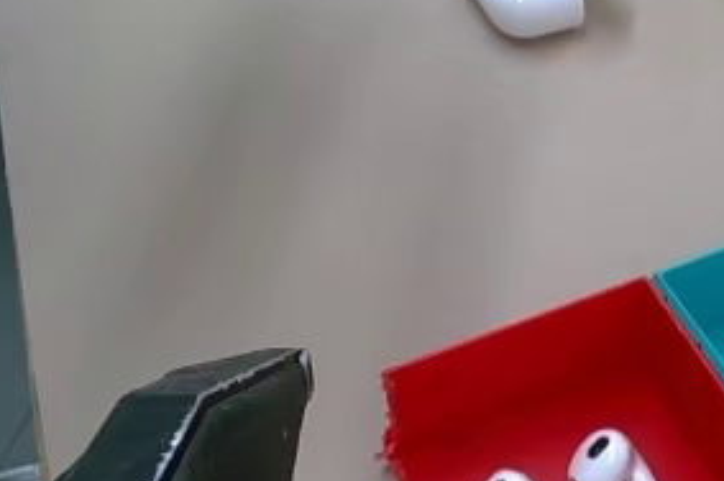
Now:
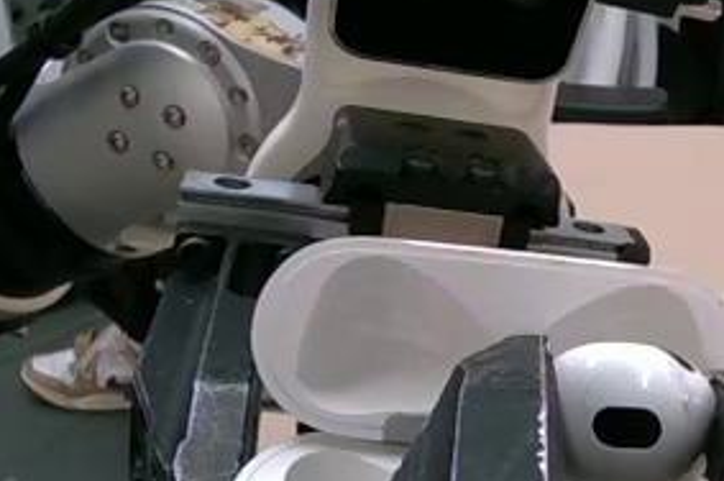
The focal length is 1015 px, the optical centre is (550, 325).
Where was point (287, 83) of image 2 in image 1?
out of view
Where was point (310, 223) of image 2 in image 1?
out of view
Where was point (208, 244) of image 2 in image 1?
out of view
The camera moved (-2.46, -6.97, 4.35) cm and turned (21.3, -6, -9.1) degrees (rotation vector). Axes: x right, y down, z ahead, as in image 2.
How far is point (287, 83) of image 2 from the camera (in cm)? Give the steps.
Same point in image 1: out of view, so can't triangulate
Depth by eye ≈ 23.6 cm
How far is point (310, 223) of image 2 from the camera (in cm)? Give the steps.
Same point in image 1: out of view, so can't triangulate
Depth by eye ≈ 15.7 cm
